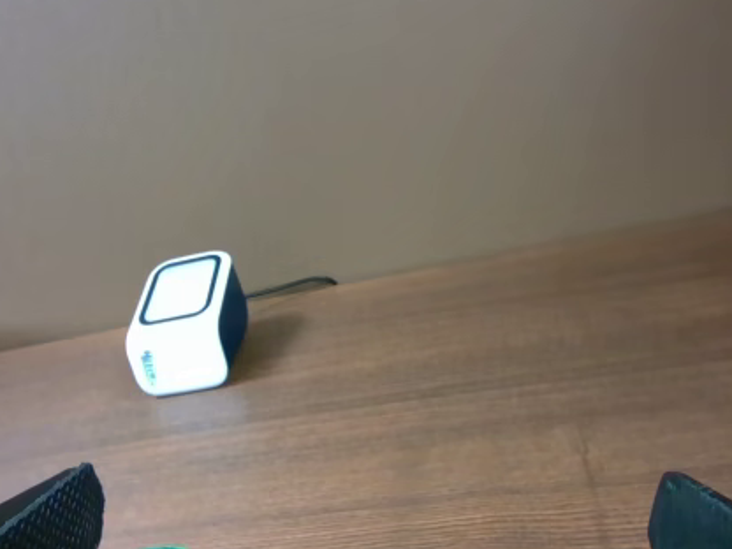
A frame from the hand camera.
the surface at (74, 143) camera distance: 60.7 cm
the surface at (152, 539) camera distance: 36.2 cm
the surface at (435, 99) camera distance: 56.0 cm
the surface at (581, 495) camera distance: 31.0 cm
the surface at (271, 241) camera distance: 64.2 cm
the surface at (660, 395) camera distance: 36.4 cm
